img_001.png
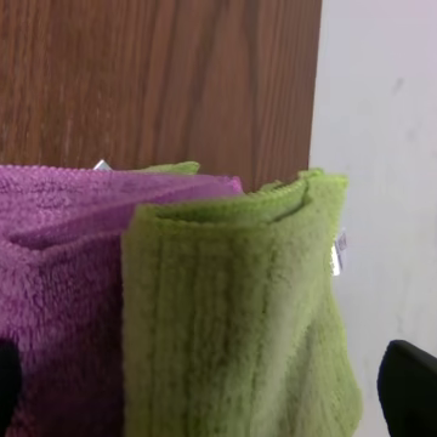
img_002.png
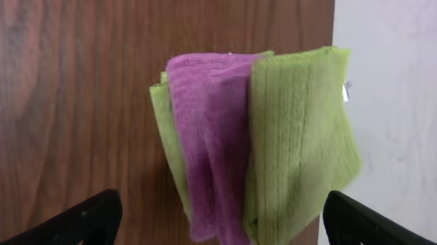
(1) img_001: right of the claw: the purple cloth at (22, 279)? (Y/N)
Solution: N
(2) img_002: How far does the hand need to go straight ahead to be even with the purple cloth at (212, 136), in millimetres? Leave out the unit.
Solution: 68
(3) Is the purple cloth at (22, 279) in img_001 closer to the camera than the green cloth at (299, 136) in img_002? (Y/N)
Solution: Y
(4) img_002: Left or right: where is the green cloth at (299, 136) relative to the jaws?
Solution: right
